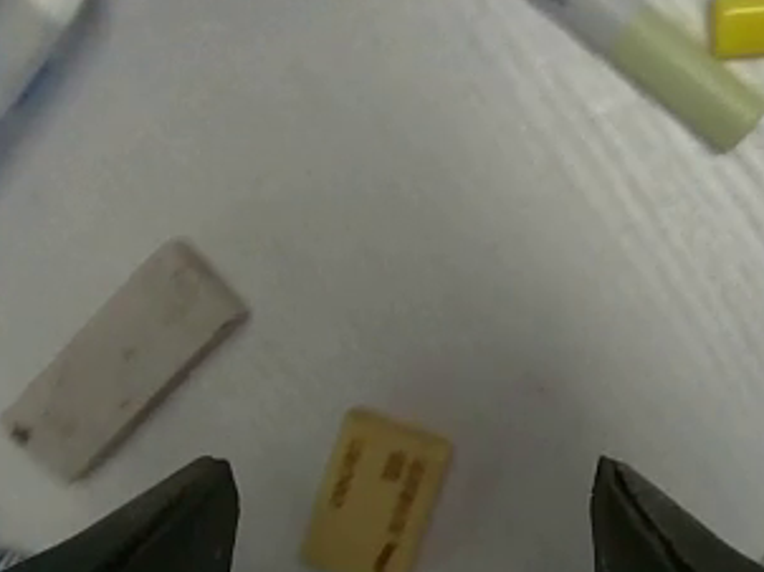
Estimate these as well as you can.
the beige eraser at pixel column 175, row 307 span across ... 22 millimeters
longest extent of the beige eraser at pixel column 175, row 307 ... 54 millimeters
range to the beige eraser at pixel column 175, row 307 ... 201 millimeters
